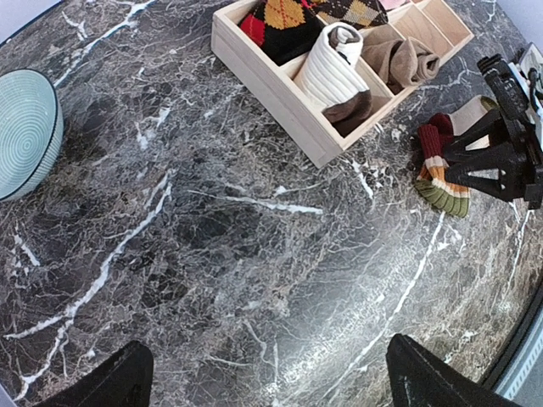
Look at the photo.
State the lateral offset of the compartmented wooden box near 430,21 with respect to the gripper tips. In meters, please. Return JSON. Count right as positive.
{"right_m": 0.196}
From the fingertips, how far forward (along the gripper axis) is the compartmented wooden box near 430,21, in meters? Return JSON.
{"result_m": 0.268}
